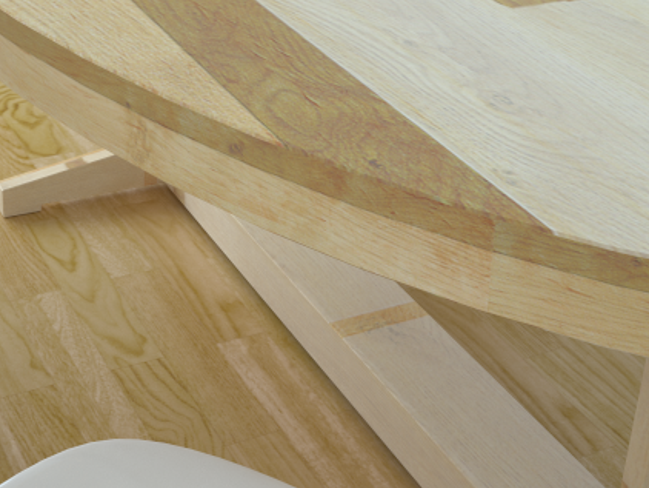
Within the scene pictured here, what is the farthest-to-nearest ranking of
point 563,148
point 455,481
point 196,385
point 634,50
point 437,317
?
point 437,317
point 196,385
point 455,481
point 634,50
point 563,148

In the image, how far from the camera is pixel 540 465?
163cm

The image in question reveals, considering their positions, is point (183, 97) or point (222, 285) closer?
point (183, 97)

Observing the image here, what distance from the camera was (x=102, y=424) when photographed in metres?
1.85

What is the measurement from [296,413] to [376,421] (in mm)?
123

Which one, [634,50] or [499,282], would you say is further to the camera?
[634,50]

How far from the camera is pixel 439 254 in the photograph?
85 centimetres

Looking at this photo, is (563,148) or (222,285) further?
(222,285)

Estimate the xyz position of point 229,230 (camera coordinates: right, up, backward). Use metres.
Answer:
(-0.15, 0.02, -2.17)

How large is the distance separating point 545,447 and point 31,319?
80 centimetres

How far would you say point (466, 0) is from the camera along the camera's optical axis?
1160 millimetres

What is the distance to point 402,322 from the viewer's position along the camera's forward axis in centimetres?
189

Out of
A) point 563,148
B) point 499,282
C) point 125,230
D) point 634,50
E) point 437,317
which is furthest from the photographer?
point 125,230

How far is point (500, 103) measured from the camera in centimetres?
96

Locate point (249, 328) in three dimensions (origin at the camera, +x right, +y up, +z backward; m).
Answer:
(-0.11, -0.12, -2.05)

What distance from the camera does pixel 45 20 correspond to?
107cm

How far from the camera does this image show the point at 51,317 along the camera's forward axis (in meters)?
2.06

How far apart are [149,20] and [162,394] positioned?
905 mm

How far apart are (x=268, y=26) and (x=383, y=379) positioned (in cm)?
78

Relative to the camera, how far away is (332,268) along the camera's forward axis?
6.61 feet

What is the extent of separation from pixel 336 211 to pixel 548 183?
14 centimetres

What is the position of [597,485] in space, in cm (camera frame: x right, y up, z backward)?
(32, -28, -159)

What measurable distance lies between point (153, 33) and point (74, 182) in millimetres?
1319
